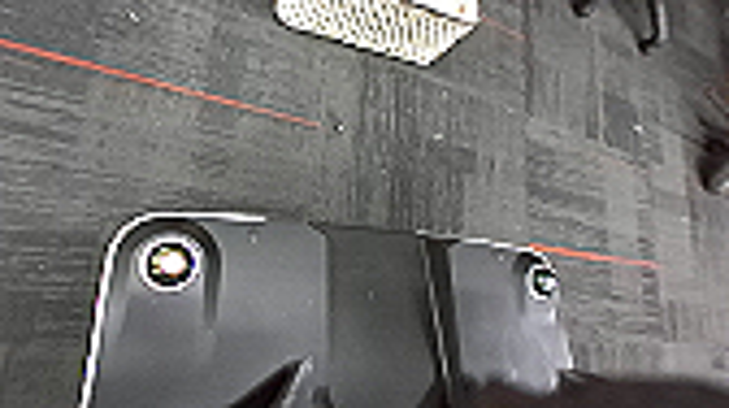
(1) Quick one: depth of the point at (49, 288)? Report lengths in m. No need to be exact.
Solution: 0.56 m
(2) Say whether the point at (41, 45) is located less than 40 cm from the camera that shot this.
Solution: no
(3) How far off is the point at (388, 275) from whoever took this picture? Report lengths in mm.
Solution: 555 mm
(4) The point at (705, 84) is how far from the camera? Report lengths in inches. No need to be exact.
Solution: 69 in
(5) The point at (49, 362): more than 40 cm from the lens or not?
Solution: yes
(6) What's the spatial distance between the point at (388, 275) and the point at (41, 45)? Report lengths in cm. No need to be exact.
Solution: 63 cm
